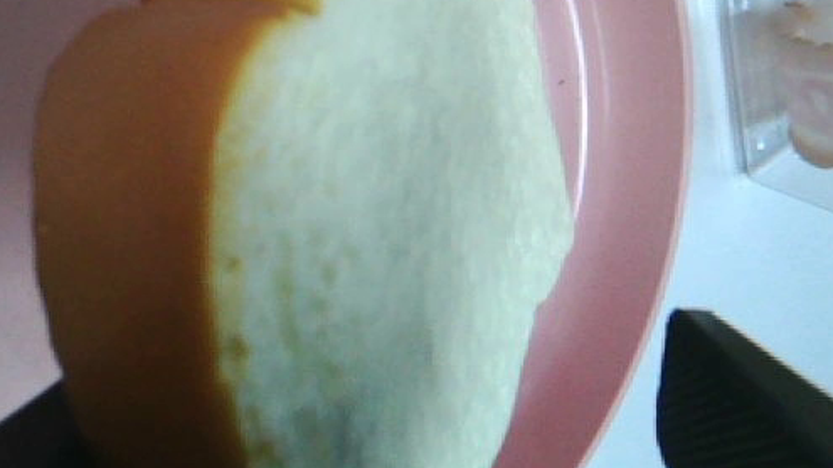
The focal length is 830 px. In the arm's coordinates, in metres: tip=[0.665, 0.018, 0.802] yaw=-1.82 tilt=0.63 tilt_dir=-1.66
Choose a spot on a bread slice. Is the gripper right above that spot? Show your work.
Bread slice: at (317, 421)
Spot straight below the gripper: (229, 233)
Gap right in the image ~ -0.030 m (measured in the arm's xy plane; from this camera angle, the point appears right of the landing spot)
Gap up in the image ~ 0.015 m (measured in the arm's xy plane; from this camera angle, the point appears below the landing spot)
Image right, in the arm's axes = (cos(yaw), sin(yaw)) = (cos(-1.82), sin(-1.82)) = (-0.247, -0.969)
Image up, in the arm's axes = (-sin(yaw), cos(yaw)) = (0.969, -0.247)
Move = gap right * image right + gap up * image up = -0.030 * (-0.247, -0.969) + 0.015 * (0.969, -0.247) = (0.022, 0.025) m
New position = tip + move = (0.665, 0.018) + (0.022, 0.025) = (0.687, 0.043) m
Distance to move = sqrt(0.022**2 + 0.025**2) = 0.033 m
Lined up (within 0.02 m)? 0.033 >= 0.02, so no
